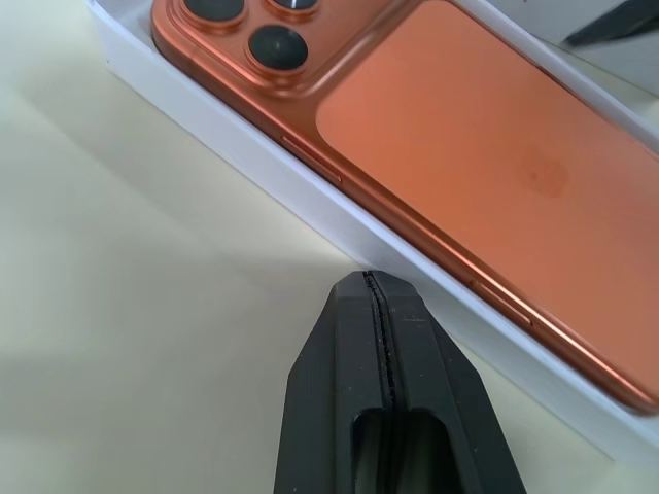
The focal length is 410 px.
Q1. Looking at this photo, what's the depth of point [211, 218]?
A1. Approx. 10.0 cm.

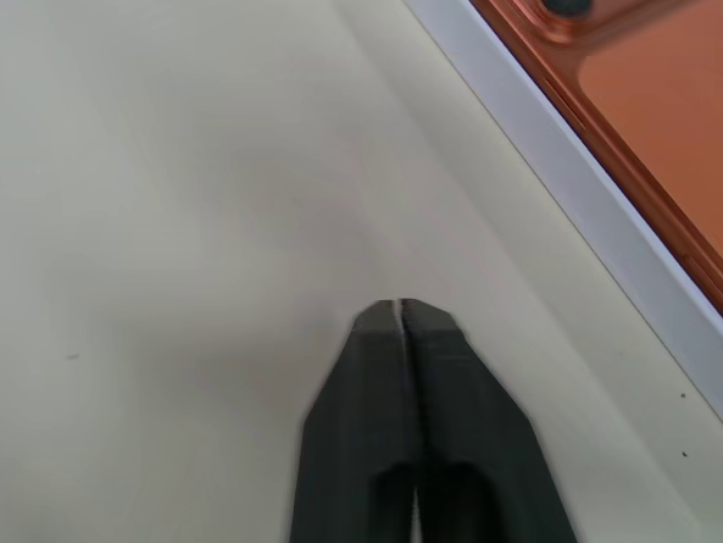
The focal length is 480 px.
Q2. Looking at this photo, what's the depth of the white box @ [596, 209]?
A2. Approx. 12.0 cm.

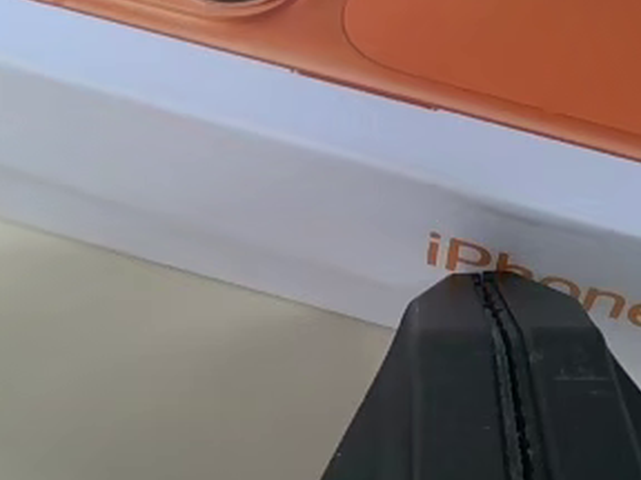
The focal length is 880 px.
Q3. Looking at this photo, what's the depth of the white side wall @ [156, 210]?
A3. Approx. 11.8 cm.

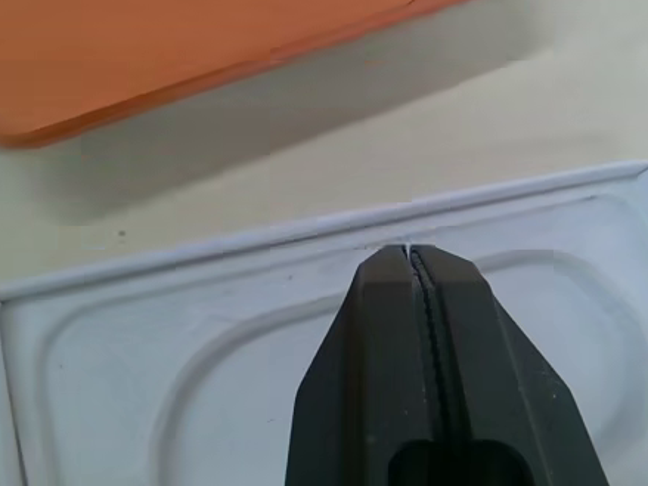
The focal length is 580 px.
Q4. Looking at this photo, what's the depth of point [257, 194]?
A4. Approx. 15.9 cm.

